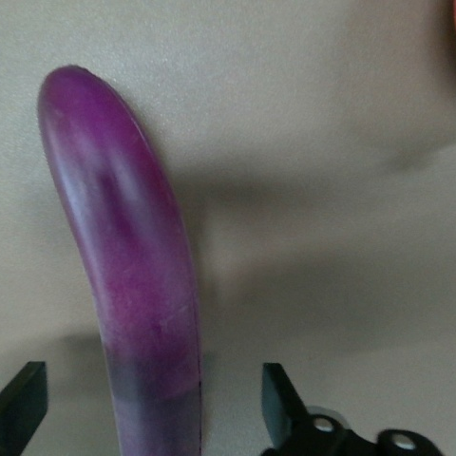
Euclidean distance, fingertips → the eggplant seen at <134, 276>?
59 mm
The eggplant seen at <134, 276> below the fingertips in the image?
no
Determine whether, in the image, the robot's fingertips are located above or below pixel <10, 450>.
above
